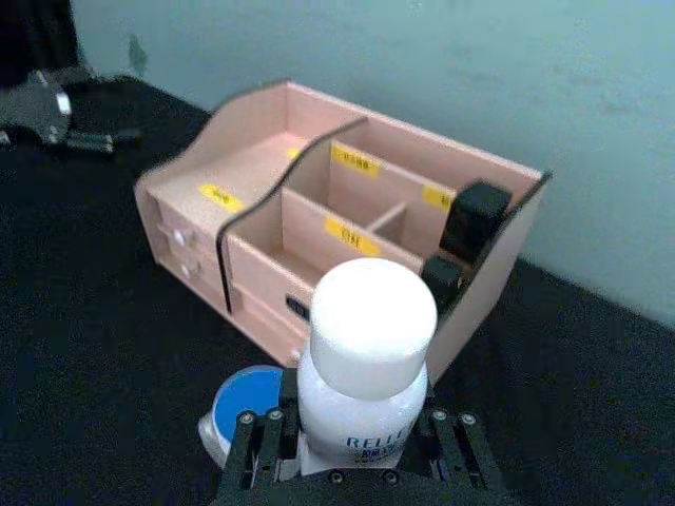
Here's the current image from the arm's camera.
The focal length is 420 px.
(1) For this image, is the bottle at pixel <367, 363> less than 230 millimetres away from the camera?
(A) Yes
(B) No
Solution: (A) Yes
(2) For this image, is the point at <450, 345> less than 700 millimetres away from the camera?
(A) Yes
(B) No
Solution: (A) Yes
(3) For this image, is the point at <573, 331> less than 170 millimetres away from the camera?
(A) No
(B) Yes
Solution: (A) No
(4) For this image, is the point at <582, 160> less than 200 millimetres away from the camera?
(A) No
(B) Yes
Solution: (A) No
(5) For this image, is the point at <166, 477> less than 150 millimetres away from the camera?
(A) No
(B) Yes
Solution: (A) No
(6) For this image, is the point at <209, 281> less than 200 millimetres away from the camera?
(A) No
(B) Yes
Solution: (A) No
